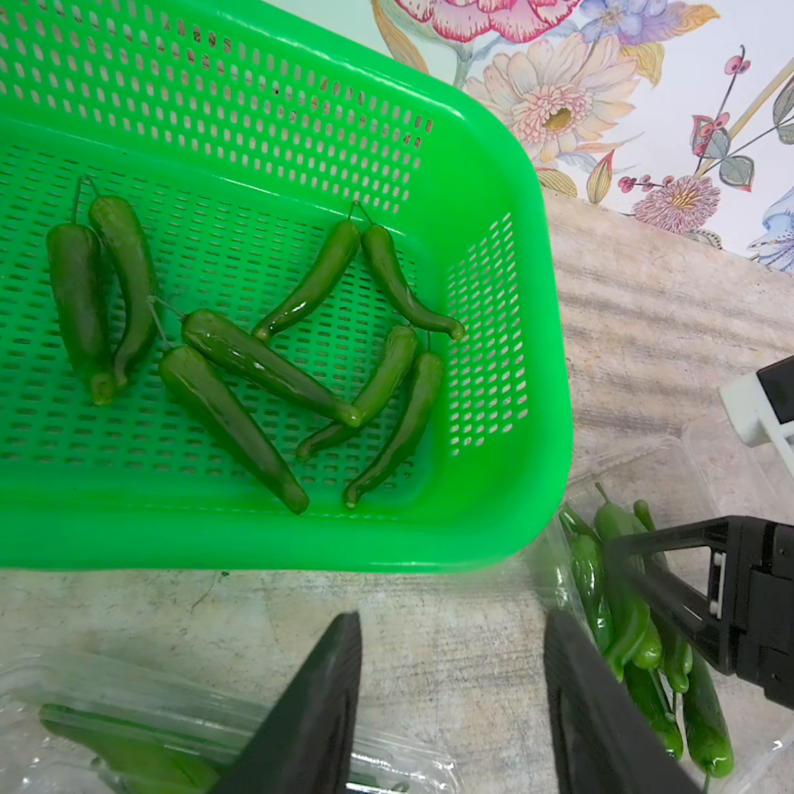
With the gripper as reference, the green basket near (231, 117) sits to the left.
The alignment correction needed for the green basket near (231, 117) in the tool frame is 13.4 centimetres left and 10.3 centimetres up.
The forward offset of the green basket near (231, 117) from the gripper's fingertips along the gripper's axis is 24.2 centimetres.
